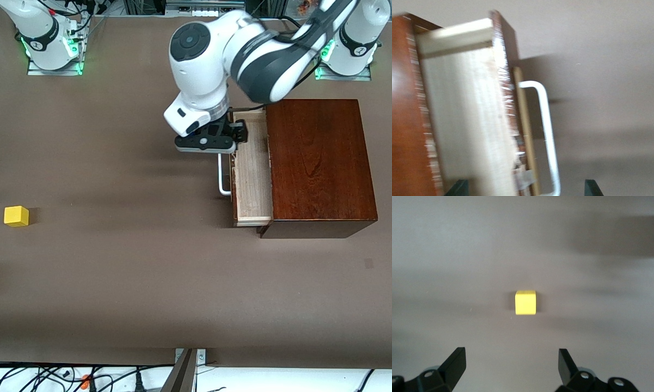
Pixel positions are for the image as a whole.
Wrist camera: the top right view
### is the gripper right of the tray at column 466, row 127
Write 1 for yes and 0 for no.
1

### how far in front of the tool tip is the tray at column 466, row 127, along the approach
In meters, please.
about 0.108 m

